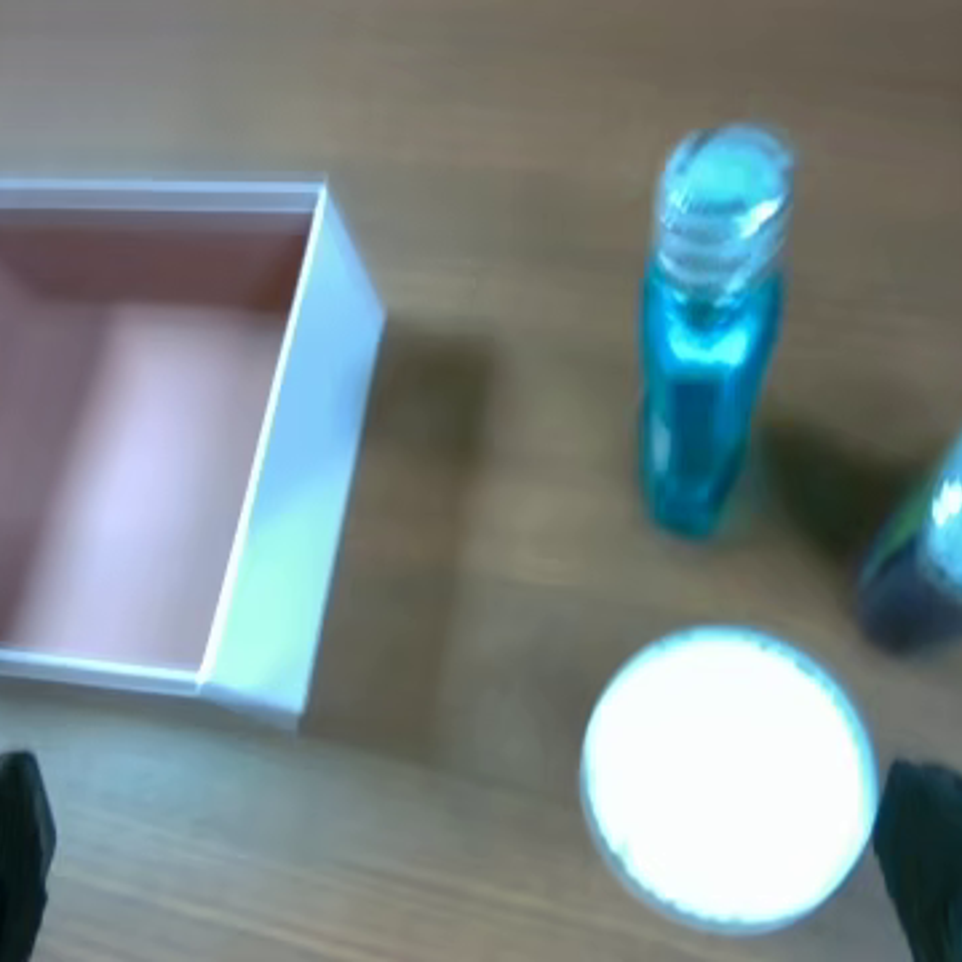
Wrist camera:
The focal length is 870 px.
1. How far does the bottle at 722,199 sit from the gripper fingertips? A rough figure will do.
17 centimeters
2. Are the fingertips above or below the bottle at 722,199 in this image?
below
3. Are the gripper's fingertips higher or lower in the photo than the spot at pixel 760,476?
lower
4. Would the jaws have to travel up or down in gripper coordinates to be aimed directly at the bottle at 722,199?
up
